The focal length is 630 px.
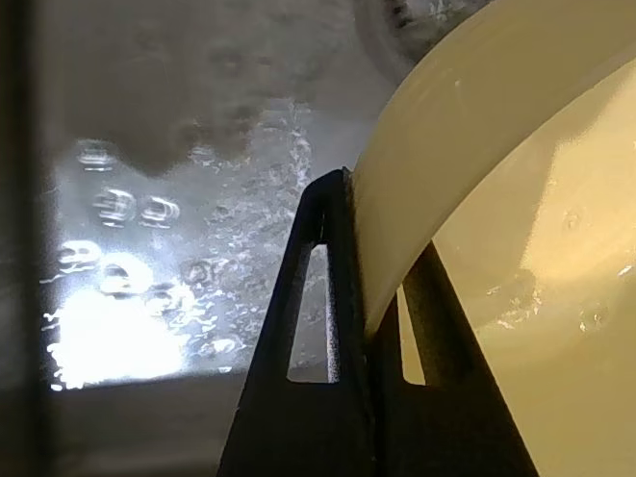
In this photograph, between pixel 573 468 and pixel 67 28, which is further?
pixel 67 28

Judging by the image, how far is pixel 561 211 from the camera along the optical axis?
0.532 ft

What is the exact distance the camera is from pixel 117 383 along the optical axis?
341 millimetres

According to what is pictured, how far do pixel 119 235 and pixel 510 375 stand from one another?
238mm

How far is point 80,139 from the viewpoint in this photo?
1.062 feet

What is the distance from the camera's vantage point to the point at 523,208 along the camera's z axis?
15.9 cm

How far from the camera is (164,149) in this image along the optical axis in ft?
1.11

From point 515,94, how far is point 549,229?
0.283 feet

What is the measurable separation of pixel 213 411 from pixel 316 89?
194mm

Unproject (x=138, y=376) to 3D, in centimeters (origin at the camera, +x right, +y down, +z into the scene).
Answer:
(-10.0, 7.7, 34.4)

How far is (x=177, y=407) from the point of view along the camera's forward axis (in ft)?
1.15

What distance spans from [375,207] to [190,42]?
263 millimetres

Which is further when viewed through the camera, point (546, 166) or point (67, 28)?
point (67, 28)

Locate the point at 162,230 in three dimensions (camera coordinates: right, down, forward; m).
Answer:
(-0.087, -0.005, 0.344)

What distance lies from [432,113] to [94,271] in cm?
27.5

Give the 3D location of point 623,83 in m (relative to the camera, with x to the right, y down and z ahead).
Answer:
(0.069, -0.035, 0.143)

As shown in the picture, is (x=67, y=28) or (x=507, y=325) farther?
(x=67, y=28)

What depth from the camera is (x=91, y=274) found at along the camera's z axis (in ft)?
1.10

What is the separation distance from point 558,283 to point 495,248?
0.075 ft

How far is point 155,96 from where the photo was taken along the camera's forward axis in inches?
13.13

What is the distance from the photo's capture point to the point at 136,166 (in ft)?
1.10
